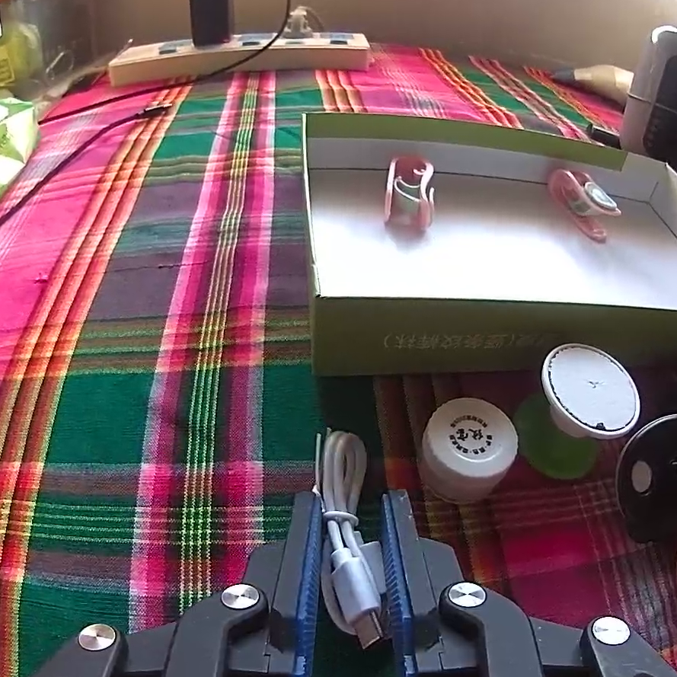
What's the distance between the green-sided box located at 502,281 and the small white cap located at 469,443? 9.7 cm or so.
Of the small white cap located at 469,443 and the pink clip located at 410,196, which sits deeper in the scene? Looks like the pink clip.
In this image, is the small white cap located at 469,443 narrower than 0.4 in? no
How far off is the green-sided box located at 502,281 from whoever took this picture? About 19.3 cm.
